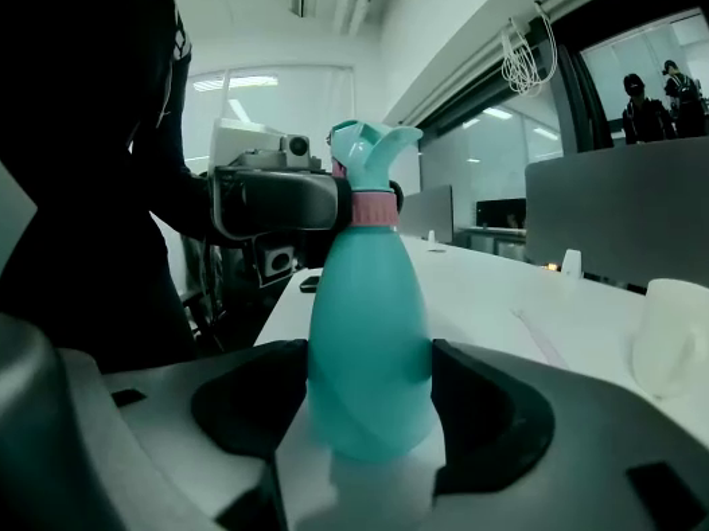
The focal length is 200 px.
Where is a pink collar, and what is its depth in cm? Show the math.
Location: (371, 209)
Edges: (351, 209), (397, 209)
Apparent size = 397 − 351 = 46 px
Physical size ≈ 2.0 cm
Distance = focal length × physical size / apparent size = 200 × 2.0 / 46 = 8.7 cm
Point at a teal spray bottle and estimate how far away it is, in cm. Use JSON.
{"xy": [367, 340], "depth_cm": 7.3}
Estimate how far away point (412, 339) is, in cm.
7.7
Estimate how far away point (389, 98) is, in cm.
148.8
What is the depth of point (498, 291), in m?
0.315
